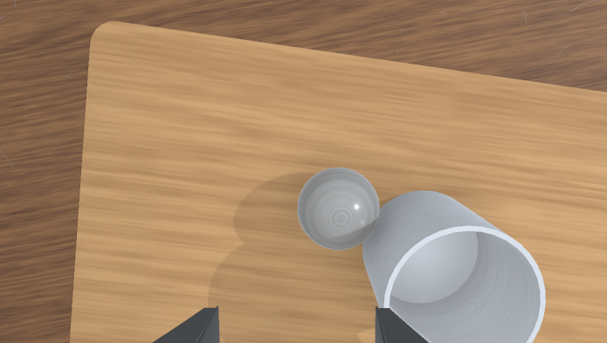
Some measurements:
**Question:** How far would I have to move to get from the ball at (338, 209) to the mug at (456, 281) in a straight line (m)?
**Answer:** 0.129

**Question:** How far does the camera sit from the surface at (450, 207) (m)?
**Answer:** 0.291

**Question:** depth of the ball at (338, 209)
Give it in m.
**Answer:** 0.290

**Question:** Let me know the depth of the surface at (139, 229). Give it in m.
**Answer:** 0.352

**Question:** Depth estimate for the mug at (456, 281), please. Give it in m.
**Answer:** 0.352

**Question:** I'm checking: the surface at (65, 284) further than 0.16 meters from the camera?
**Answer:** Yes.

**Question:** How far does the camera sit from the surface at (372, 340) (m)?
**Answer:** 0.364

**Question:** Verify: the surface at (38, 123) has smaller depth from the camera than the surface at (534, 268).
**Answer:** No.

